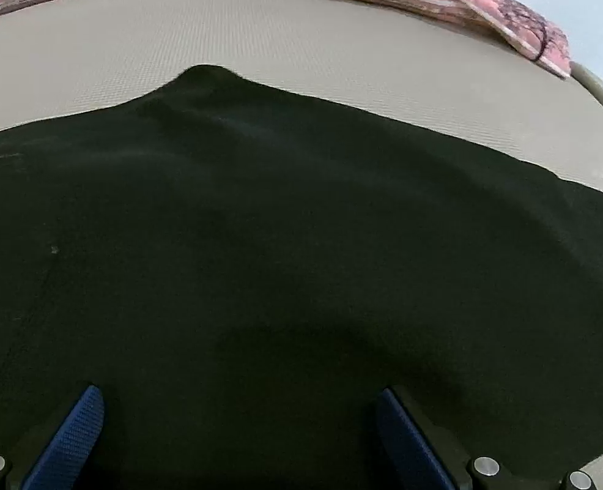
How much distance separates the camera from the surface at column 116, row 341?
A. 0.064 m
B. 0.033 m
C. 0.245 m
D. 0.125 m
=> D.
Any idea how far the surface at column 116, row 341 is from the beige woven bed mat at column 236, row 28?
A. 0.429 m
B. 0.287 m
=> B.
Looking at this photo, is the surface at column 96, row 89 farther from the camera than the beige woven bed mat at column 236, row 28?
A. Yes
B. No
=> B.
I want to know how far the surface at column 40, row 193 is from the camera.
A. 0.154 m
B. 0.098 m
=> A.
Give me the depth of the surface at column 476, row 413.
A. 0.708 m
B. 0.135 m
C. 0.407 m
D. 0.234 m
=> B.
